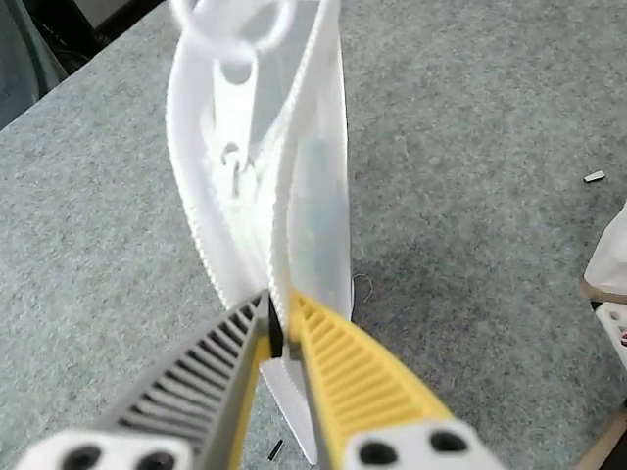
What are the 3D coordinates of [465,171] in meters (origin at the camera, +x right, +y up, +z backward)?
(0.125, 0.044, -0.342)

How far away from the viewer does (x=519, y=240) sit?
1.035 feet

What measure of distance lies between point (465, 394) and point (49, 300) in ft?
1.075

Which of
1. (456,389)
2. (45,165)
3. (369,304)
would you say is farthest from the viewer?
(45,165)

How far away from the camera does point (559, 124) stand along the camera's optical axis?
1.123ft

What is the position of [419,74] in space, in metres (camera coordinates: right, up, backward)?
(0.101, 0.133, -0.384)

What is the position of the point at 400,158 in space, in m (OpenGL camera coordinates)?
(0.079, 0.057, -0.358)

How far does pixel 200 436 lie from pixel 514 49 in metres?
0.401

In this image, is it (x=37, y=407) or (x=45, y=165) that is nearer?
(x=37, y=407)

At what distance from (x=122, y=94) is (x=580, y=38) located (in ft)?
1.354

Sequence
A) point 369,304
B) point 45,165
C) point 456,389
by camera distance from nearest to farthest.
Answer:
point 456,389 < point 369,304 < point 45,165

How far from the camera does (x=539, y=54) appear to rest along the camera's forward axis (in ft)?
1.210

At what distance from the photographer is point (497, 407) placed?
11.03 inches

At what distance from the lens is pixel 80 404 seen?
33.2 cm

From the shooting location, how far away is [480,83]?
36.9 cm

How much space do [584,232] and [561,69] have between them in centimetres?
14.1

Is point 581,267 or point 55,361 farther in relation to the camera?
point 55,361

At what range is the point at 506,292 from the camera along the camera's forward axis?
0.999ft

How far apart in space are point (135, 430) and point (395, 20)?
41.7 cm

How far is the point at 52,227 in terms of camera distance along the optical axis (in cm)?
39.7

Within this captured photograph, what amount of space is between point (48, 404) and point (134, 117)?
0.257 metres

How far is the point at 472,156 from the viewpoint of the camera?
0.346m

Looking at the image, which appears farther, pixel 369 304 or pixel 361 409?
pixel 369 304
